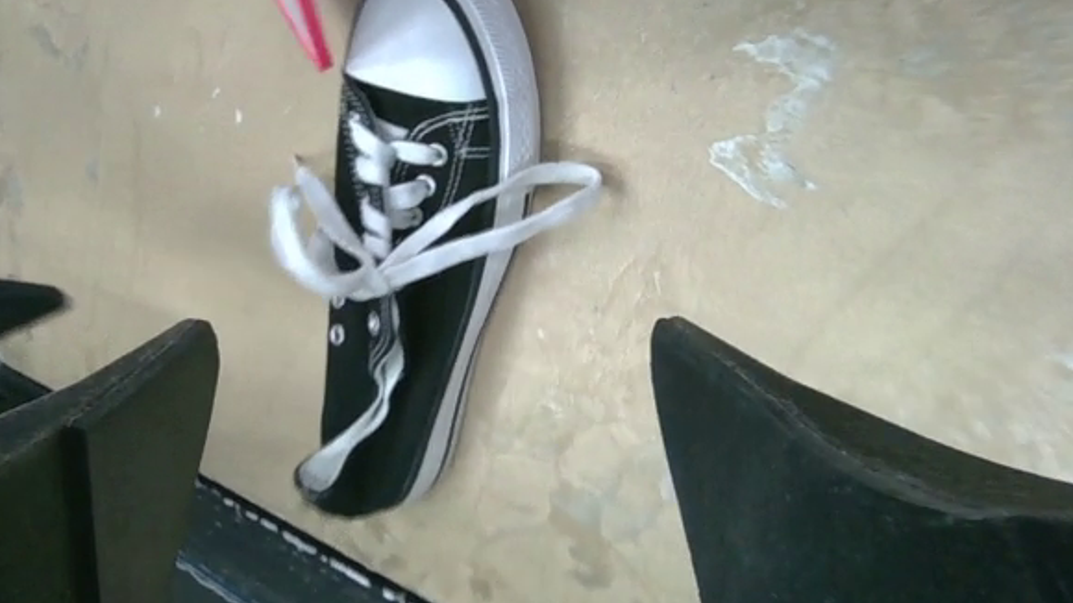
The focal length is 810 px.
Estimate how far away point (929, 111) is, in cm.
24.3
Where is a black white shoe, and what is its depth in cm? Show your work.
Position in the image: (422, 209)
Edges: (302, 490), (517, 15)
Apparent size = √((517 − 302)² + (490 − 15)²) = 521 px
Physical size ≈ 22.5 cm
Depth = focal length × physical size / apparent size = 810 × 22.5 / 521 = 35.0 cm
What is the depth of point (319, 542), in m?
0.46
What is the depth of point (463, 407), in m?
0.36
